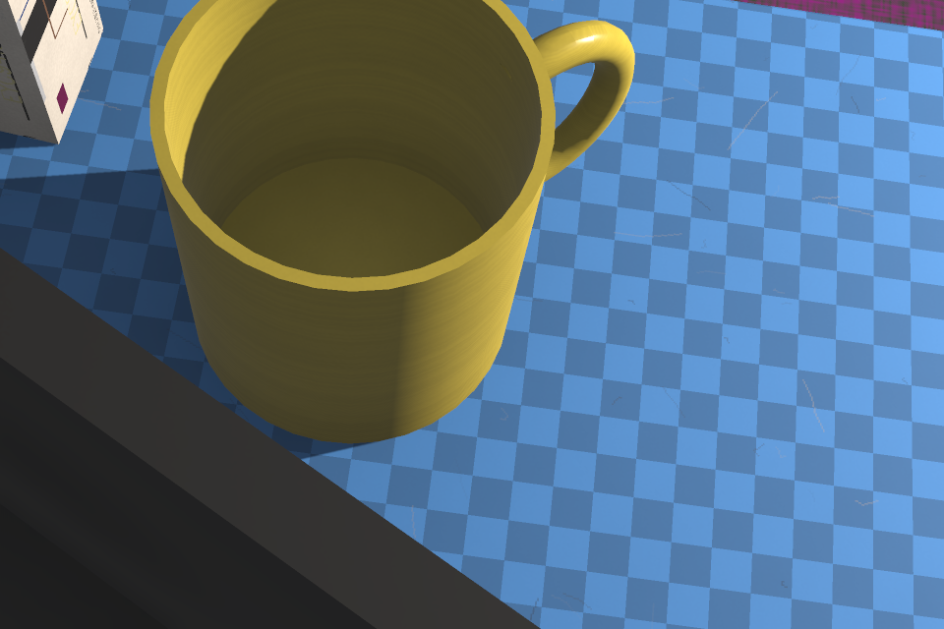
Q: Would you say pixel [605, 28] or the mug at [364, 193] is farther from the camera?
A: The mug at [364, 193] is further away.
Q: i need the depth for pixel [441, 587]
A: It's about 7.6 in away.
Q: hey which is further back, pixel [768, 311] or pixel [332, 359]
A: pixel [768, 311]
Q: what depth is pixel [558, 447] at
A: Approximately 15.1 in.
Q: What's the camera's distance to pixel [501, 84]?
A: Roughly 13.4 in from the viewpoint.
